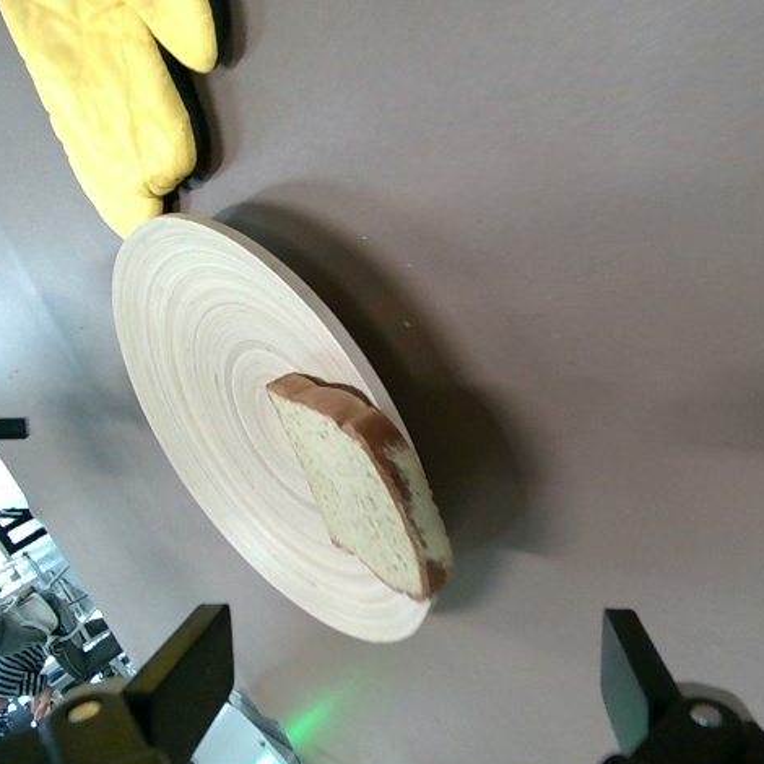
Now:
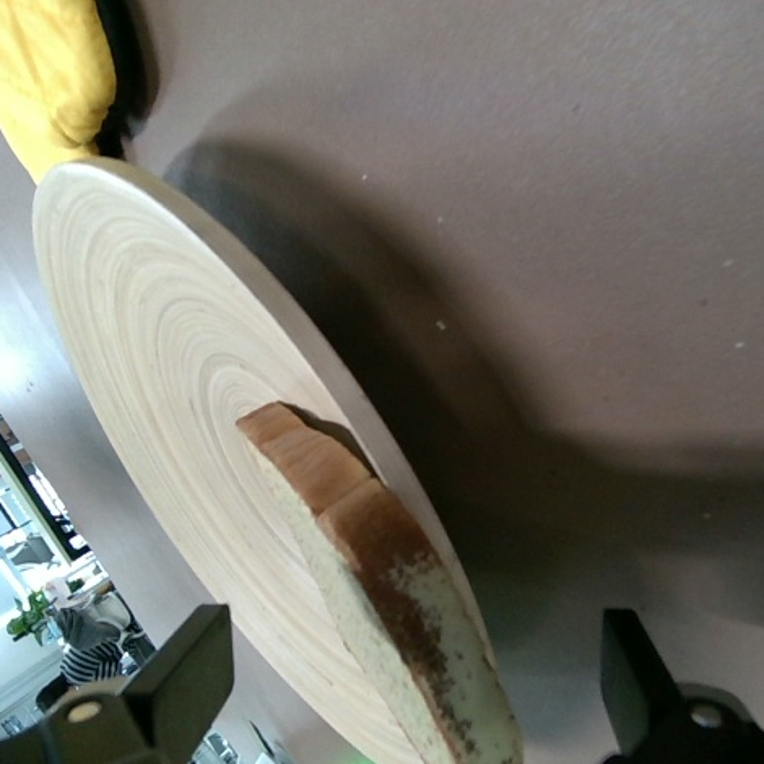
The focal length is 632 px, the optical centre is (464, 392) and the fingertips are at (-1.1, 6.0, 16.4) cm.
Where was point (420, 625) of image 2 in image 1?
[399, 476]
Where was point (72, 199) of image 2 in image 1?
[161, 237]
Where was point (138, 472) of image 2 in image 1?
[163, 432]
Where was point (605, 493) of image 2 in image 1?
[498, 419]
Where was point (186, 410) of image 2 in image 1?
[210, 383]
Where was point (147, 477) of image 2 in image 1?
[169, 436]
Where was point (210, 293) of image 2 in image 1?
[252, 299]
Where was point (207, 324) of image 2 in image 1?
[243, 320]
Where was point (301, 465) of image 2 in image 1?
[326, 402]
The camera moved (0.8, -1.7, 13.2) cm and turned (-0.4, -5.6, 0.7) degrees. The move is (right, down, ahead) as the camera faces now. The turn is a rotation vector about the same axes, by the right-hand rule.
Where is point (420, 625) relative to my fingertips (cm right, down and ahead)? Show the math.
In image 1: (399, 476)
Lens distortion: small
Without the rotation = (399, 476) rotated by (0.4, 5.6, -0.7) degrees = (462, 471)
Disparity in y = 471 - 625 = -154 px
Pixels from centre = 471 - 392 = 79 px
Depth = (focal length × move down - pixels from centre × move ahead) / disparity = (632 × (-1.7) - 79 × 13.2) / (-154) = (-1074.4 - 1042.8) / (-154) = -2117.2 / (-154) = 13.7 cm
Right of the camera = (x - centre x) × depth / focal length = (420 - 464) × 13.7 / 632 = -1.0 cm
Down from the camera = (y - centre y) × depth / focal length = (625 - 392) × 13.7 / 632 = 5.1 cm
Offset = (right, down, depth) - fingertips = (-1.0, 5.1, 13.7) - (-1.1, 6.0, 16.4) = (0.1, -0.9, -2.7) cm
If I closed now, would that point be between the fingertips? maybe
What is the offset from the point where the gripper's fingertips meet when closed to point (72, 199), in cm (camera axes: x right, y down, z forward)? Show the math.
In image 1: (161, 237)
Lens distortion: small
Without the rotation = (161, 237) rotated by (0.4, 5.6, -0.7) degrees = (232, 242)
Disparity in x = 232 - 72 = 160 px
Pixels from centre = 232 - 464 = -232 px
Depth = (focal length × move right - pixels from centre × move ahead) / disparity = (632 × 0.8 - (-232) × 13.2) / 160 = (505.6 - (-3062.4)) / 160 = 3568 / 160 = 22.3 cm
Right of the camera ≈ -14.0 cm
Down from the camera ≈ -6.9 cm
Offset = (right, down, depth) - fingertips = (-14.0, -6.9, 22.3) - (-1.1, 6.0, 16.4) = (-12.9, -12.9, 5.9) cm
If I closed now, would that point be between the fingertips? no
